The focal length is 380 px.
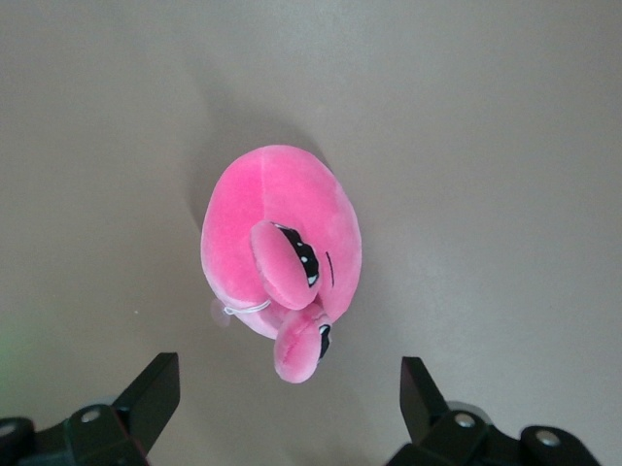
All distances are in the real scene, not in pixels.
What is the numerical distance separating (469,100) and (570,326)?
30.3 cm

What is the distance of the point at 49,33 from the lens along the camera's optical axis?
14.61 inches

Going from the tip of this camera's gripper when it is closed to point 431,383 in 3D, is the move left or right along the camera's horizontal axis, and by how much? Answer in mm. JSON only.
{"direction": "right", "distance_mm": 50}

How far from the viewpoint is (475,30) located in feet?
1.18

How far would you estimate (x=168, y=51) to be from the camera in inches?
14.68

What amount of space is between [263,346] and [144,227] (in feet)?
0.67

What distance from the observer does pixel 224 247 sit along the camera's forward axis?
0.31 m

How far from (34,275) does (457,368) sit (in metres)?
0.54

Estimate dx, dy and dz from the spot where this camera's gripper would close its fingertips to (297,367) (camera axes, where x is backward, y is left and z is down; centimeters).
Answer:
(-10.4, 0.1, 3.1)

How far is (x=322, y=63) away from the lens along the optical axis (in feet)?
1.22

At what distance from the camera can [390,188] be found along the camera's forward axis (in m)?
0.41

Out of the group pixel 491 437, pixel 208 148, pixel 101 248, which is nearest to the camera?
pixel 491 437

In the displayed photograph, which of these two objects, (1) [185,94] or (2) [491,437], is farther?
(1) [185,94]

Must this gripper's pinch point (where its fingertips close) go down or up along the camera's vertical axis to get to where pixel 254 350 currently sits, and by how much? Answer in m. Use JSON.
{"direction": "down", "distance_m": 0.083}

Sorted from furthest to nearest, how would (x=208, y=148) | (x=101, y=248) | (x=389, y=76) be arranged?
(x=101, y=248)
(x=208, y=148)
(x=389, y=76)

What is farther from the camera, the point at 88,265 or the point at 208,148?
the point at 88,265

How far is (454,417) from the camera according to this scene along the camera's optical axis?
0.350 feet

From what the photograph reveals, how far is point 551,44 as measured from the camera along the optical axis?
0.36m

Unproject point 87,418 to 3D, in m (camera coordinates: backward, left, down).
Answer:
(-0.102, 0.062, 0.050)

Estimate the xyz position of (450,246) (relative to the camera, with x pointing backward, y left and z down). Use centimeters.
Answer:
(-42.7, -15.5, 1.0)

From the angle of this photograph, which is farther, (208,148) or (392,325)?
(392,325)

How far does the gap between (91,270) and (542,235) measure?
52.7cm

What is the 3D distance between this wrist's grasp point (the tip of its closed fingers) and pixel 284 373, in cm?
11.6

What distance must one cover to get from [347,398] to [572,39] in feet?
1.56

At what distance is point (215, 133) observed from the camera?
396mm

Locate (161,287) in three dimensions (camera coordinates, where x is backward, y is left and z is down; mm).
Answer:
(-455, 184, 61)

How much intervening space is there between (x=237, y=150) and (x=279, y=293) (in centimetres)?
21.5
